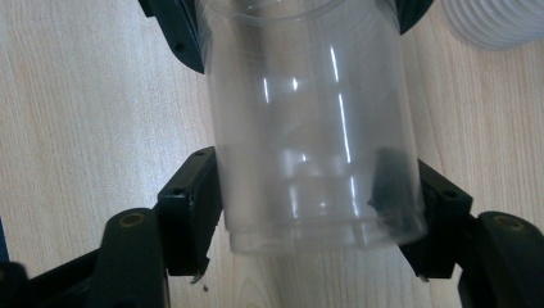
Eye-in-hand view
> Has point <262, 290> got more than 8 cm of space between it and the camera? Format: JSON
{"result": true}
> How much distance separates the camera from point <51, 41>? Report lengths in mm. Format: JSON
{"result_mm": 147}
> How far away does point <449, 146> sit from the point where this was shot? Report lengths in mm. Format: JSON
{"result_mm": 169}
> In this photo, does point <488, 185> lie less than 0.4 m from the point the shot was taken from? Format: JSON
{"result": true}
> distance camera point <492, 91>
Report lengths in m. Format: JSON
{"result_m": 0.169}
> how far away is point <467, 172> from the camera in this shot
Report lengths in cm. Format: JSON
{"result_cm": 17.1}
